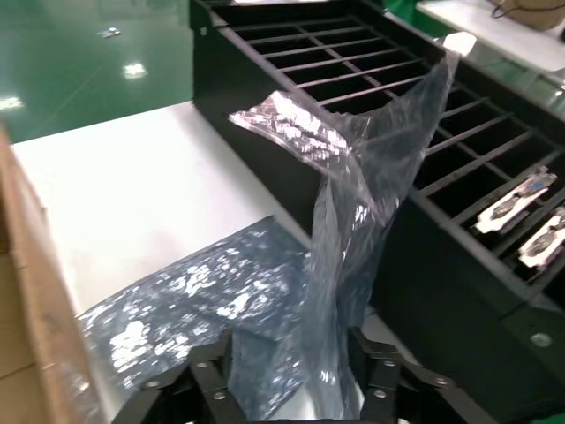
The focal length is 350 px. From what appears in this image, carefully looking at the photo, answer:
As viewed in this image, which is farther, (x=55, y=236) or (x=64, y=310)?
(x=55, y=236)

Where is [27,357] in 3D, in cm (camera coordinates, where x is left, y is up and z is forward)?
(20.8, -12.1, 28.2)

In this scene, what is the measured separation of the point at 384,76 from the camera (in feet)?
1.598

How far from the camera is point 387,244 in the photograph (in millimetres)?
315

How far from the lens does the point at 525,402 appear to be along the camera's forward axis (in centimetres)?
25.6

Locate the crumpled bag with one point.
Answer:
(353, 204)

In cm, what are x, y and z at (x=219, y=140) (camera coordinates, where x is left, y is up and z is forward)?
(8.9, 10.3, 50.8)

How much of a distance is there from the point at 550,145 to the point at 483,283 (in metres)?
0.303

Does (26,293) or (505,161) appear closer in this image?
(26,293)

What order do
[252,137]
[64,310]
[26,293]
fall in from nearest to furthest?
[26,293] < [64,310] < [252,137]

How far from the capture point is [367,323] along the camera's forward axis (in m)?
0.358

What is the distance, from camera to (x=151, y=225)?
38.8 cm

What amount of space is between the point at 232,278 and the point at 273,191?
0.449ft

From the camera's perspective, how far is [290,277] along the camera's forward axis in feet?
1.209

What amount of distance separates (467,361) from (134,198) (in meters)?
0.377

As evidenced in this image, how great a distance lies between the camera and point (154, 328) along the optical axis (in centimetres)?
30.9

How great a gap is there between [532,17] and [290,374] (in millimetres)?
1714

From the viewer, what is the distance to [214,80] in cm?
46.1
